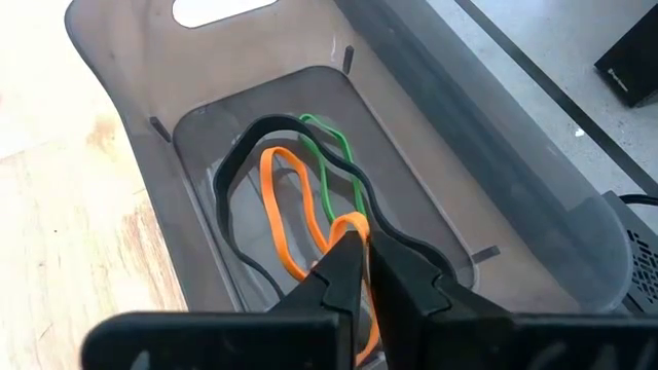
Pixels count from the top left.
The gripper's remaining advance to be level with the bin at (135, 93) is 7.0 cm.
Relative to the jaws, the side-to-side position of the bin at (135, 93) is 10.6 cm left.
